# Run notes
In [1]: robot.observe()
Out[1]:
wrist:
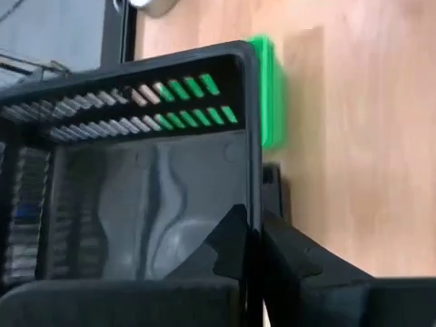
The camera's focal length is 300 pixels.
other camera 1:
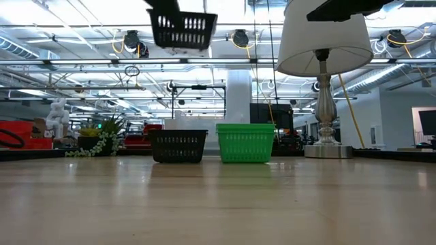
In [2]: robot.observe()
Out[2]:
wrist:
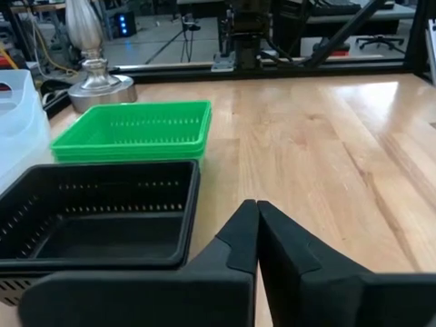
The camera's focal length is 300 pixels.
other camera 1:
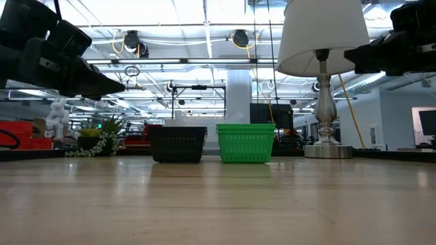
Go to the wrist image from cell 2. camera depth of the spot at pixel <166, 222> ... 0.3m.
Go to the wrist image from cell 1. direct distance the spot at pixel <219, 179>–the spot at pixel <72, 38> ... 2.9m.
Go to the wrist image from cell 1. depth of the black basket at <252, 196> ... 0.1m.
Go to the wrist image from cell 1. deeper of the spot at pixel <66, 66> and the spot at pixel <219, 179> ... The spot at pixel <66, 66>.
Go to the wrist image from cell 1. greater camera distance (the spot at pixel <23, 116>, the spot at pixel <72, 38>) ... The spot at pixel <72, 38>.
